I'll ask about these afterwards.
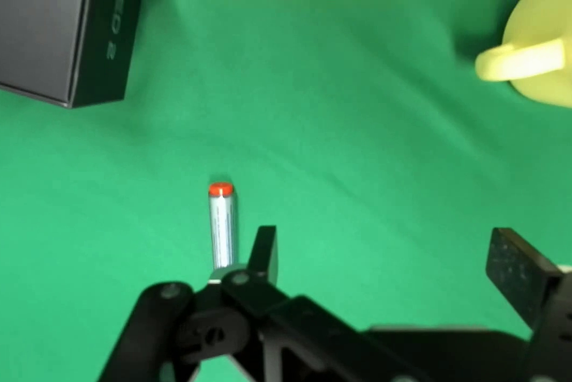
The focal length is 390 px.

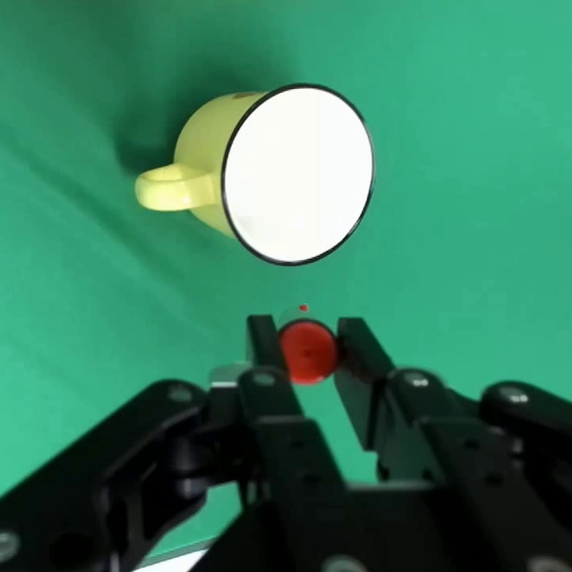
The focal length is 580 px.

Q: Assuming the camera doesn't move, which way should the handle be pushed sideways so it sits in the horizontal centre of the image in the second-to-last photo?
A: Left.
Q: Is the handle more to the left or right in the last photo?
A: Left.
